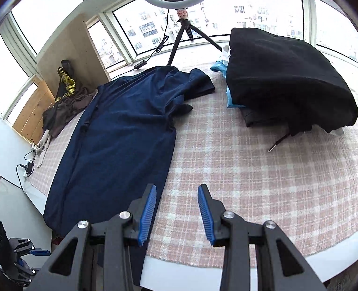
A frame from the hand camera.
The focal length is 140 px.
- how far is it the point at [197, 207] to the worktop located at [246, 163]
I need it in inches.
- 4.0 inches
- how far is it the point at [224, 169] to the navy shirt located at [120, 139]
I need it in inches.
- 9.2 inches
- how far is it the point at [293, 154] to the point at [197, 172]
I need it in inches.
- 6.6 inches
- how far is it the point at [104, 111] to the point at [164, 157]
I need it in inches.
- 11.8 inches
- which is deeper the navy shirt located at [120, 139] or the worktop located at [246, 163]
- the navy shirt
- Let me know whether the point at [164, 157] is farther from the camera than 17 inches. Yes or no?
- no
- Please report the distance between the lens and the point at [104, 111]. I need it in inches.
- 16.5 inches
- Does the point at [197, 172] appear closer to the camera than the point at [197, 207] in this picture? Yes or no?
- no
